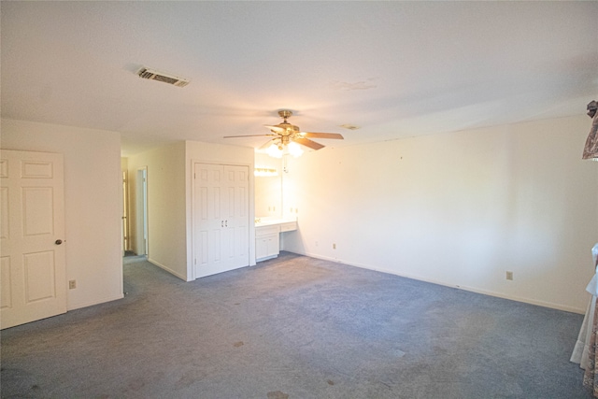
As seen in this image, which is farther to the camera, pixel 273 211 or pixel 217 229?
pixel 273 211

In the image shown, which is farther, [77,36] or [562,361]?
[562,361]

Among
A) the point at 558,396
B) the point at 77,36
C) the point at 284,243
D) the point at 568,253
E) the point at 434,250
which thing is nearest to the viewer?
the point at 77,36

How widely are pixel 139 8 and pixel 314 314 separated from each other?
3347 mm

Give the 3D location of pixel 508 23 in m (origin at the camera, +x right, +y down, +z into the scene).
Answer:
(1.16, -0.97, 1.55)

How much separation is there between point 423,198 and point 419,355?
2.81 metres

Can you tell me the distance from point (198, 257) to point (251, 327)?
2.18 m

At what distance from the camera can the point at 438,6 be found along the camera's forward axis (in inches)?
54.6

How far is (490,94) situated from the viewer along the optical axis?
2.69 metres

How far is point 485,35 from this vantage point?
5.46 ft

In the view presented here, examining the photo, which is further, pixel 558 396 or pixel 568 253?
pixel 568 253

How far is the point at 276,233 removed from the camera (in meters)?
6.31

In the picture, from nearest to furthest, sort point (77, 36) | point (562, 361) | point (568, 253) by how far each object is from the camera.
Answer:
point (77, 36) < point (562, 361) < point (568, 253)

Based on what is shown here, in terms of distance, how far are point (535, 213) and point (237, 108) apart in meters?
4.10

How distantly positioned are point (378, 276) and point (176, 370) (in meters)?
3.62

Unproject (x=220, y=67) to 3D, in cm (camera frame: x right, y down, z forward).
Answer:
(-56, -95, 202)

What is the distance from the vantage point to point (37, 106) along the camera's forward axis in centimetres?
287

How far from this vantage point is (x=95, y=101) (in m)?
2.73

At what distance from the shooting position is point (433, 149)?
4.66 metres

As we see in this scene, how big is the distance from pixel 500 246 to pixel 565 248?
0.69m

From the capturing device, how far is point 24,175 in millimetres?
3295

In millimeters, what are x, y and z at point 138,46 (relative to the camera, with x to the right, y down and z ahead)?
(-993, -949, 1735)

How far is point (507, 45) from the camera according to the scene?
1.77 m
